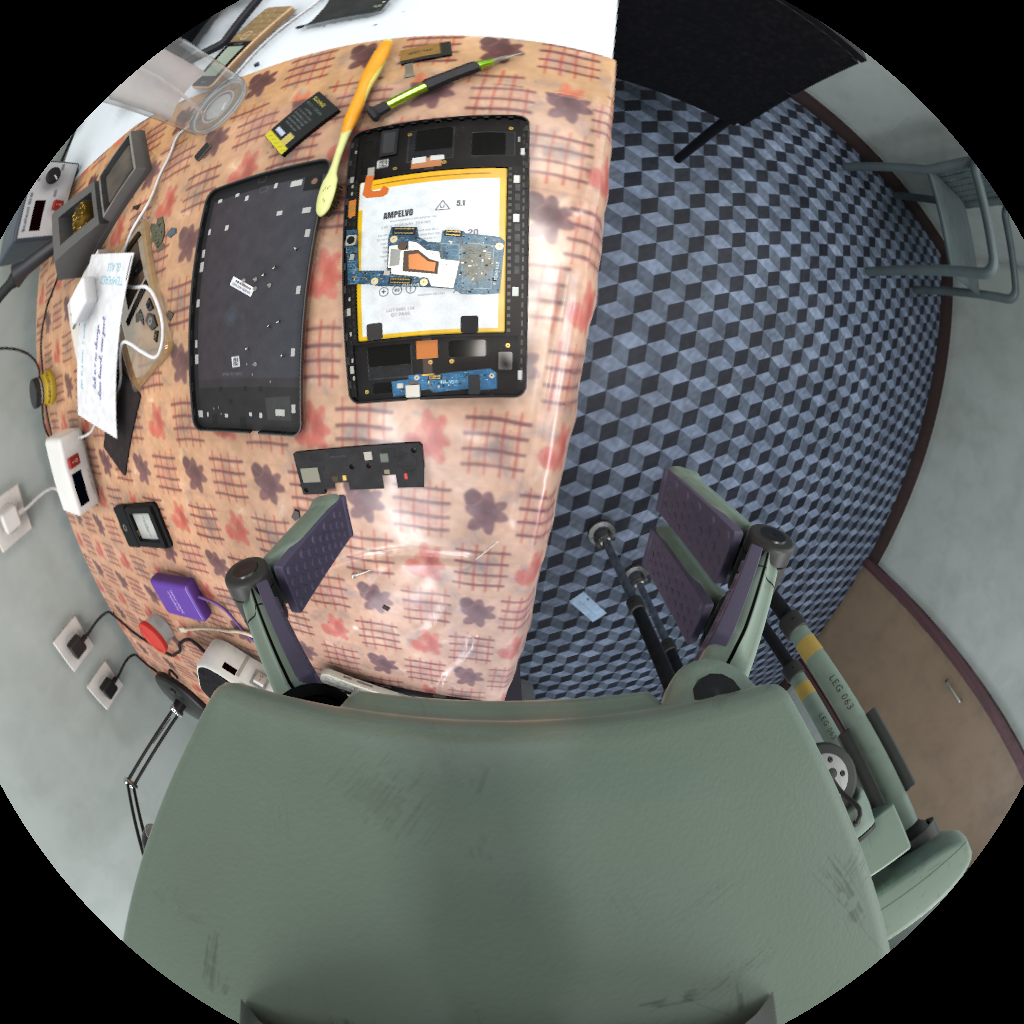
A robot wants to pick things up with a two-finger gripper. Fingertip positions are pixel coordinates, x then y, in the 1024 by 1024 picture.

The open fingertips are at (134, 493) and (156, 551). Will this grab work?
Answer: Yes

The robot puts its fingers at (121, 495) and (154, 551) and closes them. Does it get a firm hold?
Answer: Yes

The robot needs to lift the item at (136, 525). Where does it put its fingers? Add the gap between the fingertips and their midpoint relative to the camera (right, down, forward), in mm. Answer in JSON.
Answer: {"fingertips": [[129, 492], [160, 551]], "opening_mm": 85, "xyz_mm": [-445, 13, 254]}

